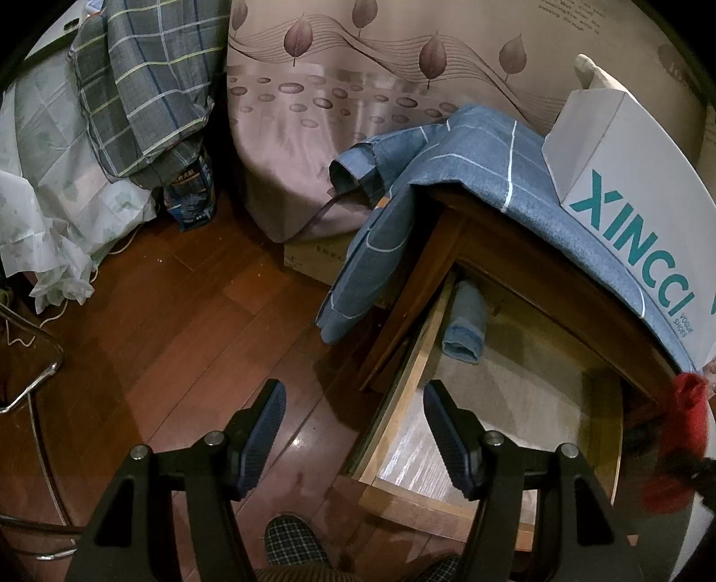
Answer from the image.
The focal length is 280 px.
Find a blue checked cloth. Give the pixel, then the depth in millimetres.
(448, 148), 164 millimetres
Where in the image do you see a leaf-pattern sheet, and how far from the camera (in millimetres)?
(340, 112), 437 millimetres
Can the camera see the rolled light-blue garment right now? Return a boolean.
true
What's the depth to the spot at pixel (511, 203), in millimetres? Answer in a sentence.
The camera is 125 millimetres from the spot at pixel (511, 203).
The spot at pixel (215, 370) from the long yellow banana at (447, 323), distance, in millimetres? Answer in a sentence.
The camera can't see the long yellow banana from here.
